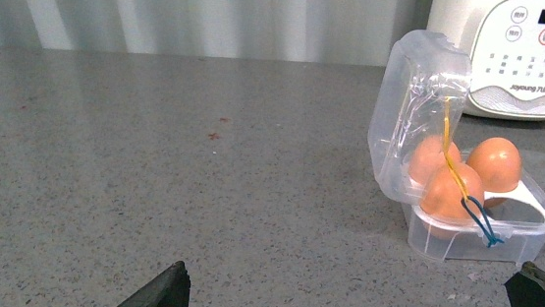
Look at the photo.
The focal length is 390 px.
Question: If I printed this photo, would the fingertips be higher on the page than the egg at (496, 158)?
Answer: no

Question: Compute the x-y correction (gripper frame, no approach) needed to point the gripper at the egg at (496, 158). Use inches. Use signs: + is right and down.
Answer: [5.0, 2.1]

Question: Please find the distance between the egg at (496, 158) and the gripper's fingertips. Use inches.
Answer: 9.1

